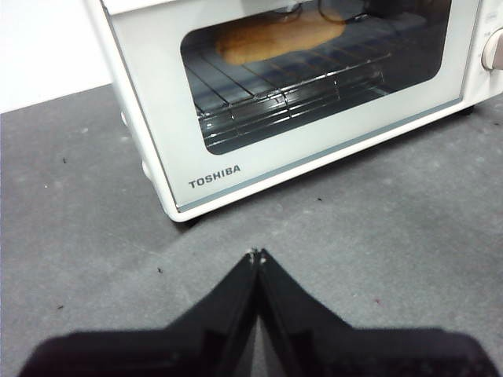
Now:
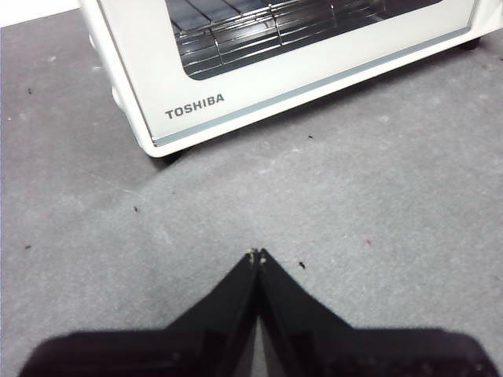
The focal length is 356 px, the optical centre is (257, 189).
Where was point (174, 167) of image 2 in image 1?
[195, 230]
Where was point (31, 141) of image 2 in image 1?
[66, 207]
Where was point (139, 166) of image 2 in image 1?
[163, 229]
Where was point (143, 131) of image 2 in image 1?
[168, 199]
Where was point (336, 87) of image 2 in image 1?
[342, 155]
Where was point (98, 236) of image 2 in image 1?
[125, 296]
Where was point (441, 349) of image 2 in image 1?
on the gripper
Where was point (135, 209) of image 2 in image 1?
[159, 270]
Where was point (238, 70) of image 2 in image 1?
[253, 144]
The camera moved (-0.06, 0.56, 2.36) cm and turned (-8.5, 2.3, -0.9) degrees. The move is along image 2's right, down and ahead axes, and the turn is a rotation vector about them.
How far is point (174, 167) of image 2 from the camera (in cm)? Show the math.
In image 1: (195, 230)
Lens distortion: small
Without the rotation = (195, 230) rotated by (8.5, -2.3, 0.9) degrees = (180, 176)
Disparity in y = 176 - 167 = 9 px, too small to triangulate
Depth ≈ 27.5 cm
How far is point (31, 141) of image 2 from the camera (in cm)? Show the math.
In image 1: (66, 207)
Lens distortion: small
Without the rotation = (66, 207) rotated by (8.5, -2.3, 0.9) degrees = (46, 151)
Disparity in x = 46 - 31 = 15 px
Pixels from centre = 46 - 257 = -211 px
Depth = (focal length × move right - pixels from centre × move ahead) / disparity = (356 × (-0.06) - (-211) × 2.36) / 15 = (-21.36 - (-497.96)) / 15 = 476.6 / 15 = 31.8 cm
